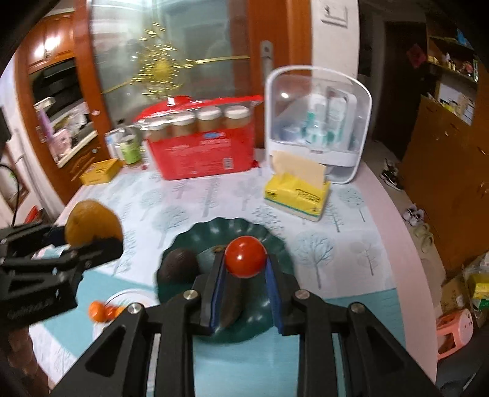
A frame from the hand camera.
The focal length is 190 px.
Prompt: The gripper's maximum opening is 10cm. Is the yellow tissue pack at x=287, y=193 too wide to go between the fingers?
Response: No

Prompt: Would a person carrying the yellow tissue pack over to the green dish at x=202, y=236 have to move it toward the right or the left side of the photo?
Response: Left

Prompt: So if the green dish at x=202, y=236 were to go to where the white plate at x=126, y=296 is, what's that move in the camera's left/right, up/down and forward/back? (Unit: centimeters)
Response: Left by 14.7cm / down by 11.7cm / back by 8.2cm

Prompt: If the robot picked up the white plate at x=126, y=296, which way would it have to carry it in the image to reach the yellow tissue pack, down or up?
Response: Up

